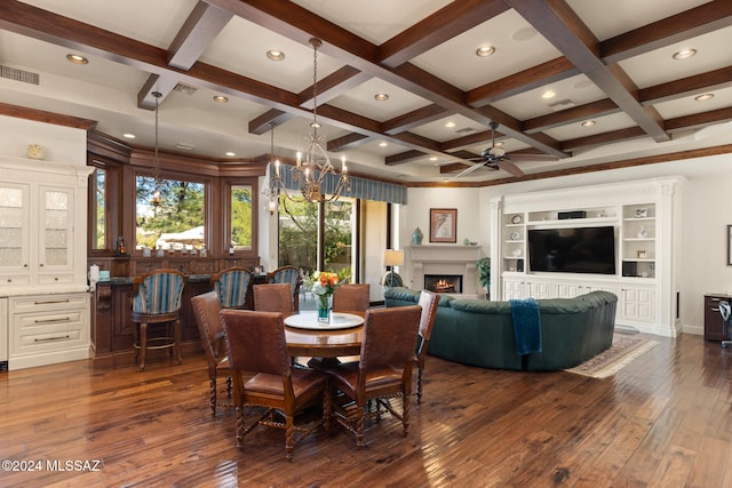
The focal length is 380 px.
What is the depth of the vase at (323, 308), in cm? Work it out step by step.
Edges: (324, 294), (323, 323)
Physical span ~ 24.8 cm
Span in pixels = sqrt((324 - 323)**2 + (323 - 294)**2) = 29 px
Depth = focal length * physical span / span in pixels = 380 * 24.8 / 29 = 325.0 cm
